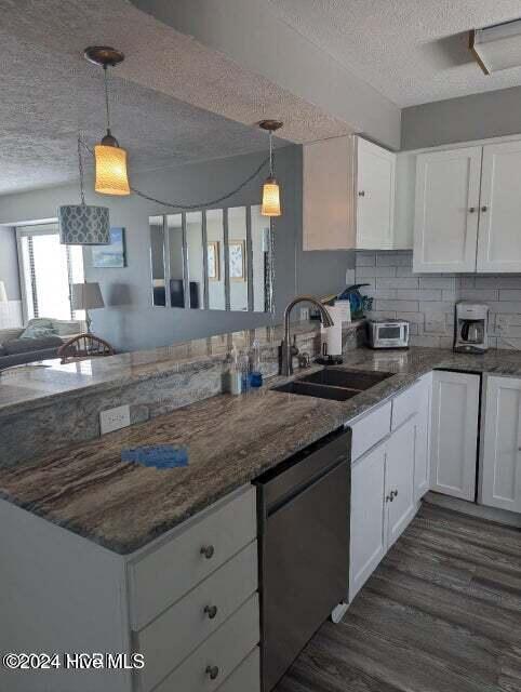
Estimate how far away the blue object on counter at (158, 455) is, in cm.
142.8
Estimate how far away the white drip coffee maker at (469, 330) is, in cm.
303.7
